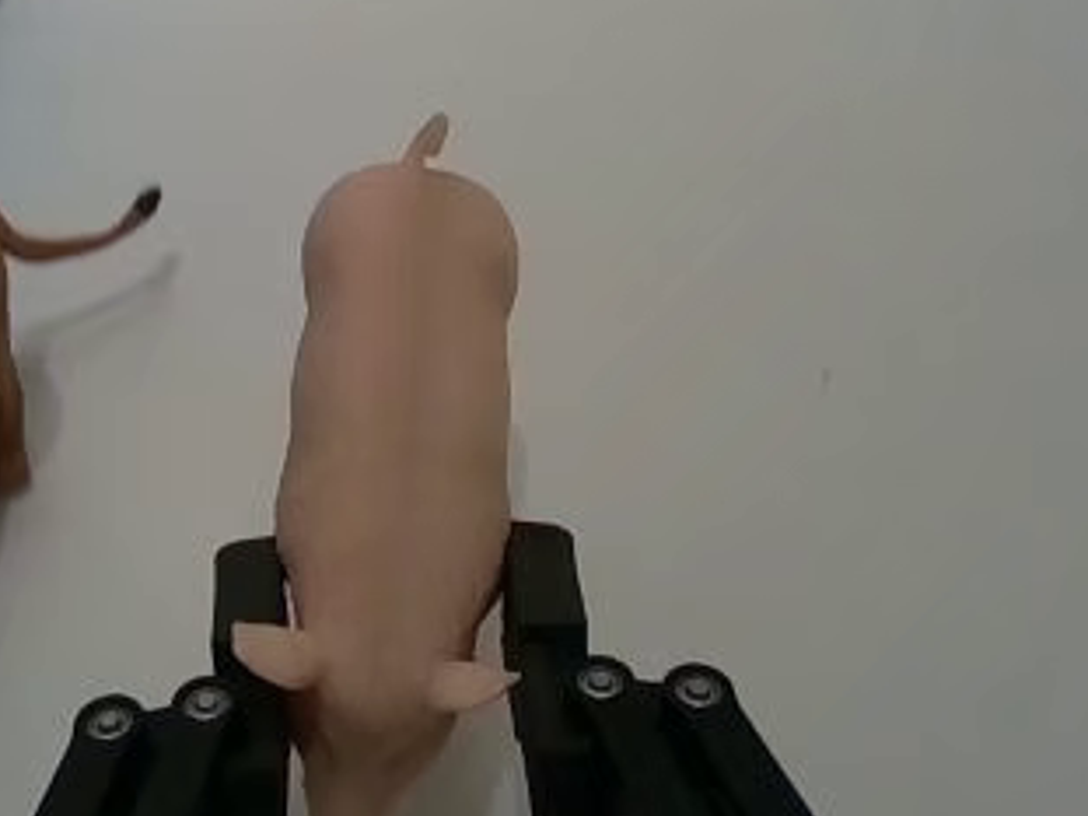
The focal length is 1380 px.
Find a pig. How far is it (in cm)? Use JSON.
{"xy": [397, 464], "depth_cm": 16.4}
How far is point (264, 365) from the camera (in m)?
0.243
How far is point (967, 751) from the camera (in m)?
0.201
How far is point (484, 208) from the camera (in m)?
0.183
